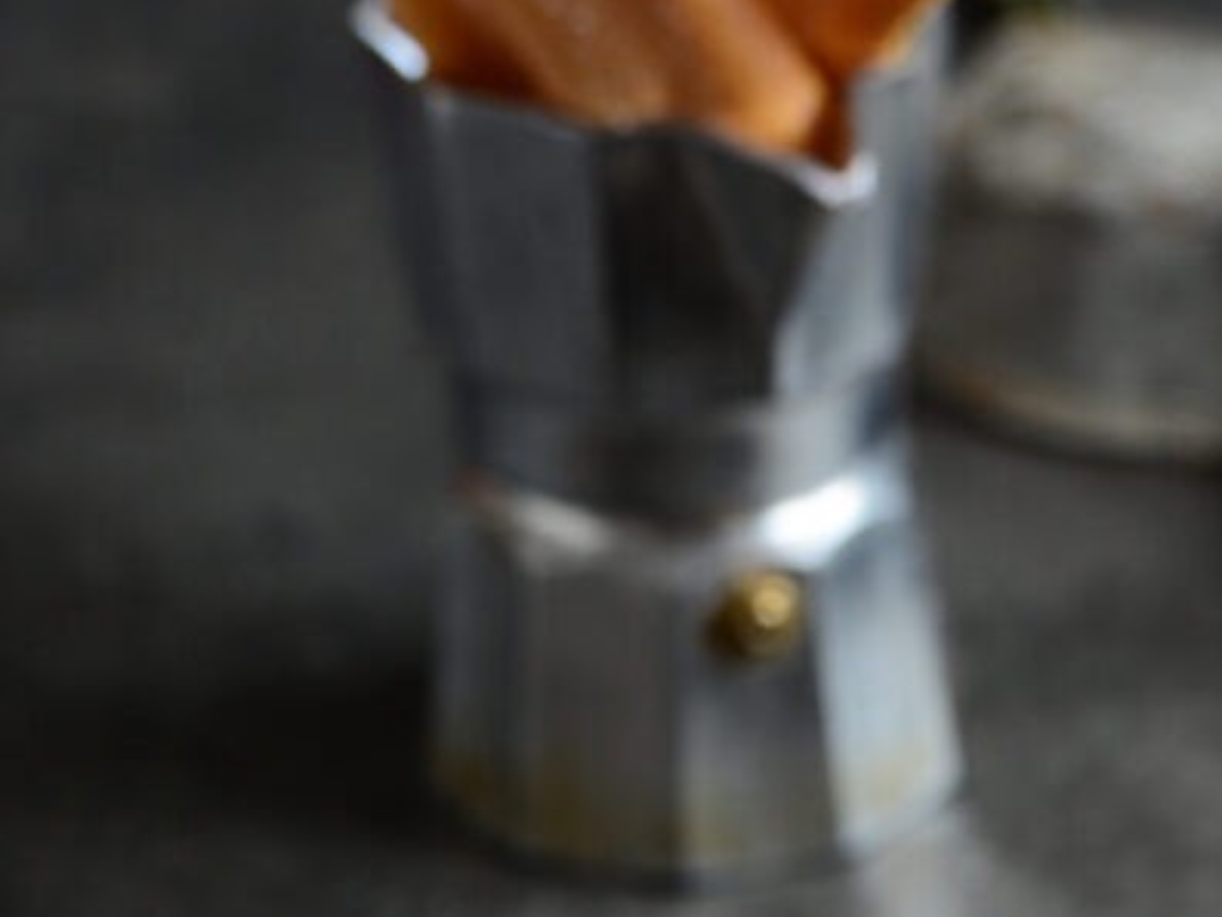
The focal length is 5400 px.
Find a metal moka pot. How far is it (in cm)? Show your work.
Position in the image: (677, 477)
Endpoints: (621, 131), (732, 872)
Size in the image = √((732 - 621)² + (872 - 131)²) = 749 px
Real size ≈ 11.0 cm
Depth = focal length × real size / size in the image = 5400 × 11.0 / 749 = 79.3 cm
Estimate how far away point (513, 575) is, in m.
0.797
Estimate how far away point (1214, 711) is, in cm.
86.3
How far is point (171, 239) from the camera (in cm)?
98.3
